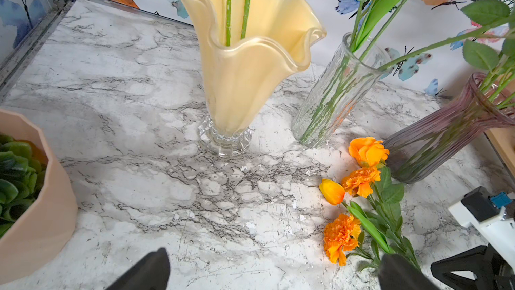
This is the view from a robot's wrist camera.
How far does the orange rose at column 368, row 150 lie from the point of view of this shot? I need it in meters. 0.417 m
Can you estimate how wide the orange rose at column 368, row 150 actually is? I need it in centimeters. 5.8 cm
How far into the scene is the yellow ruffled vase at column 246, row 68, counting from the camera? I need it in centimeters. 21.2 cm
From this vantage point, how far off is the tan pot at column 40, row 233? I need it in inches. 7.7 in
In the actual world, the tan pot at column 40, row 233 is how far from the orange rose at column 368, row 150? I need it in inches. 17.2 in
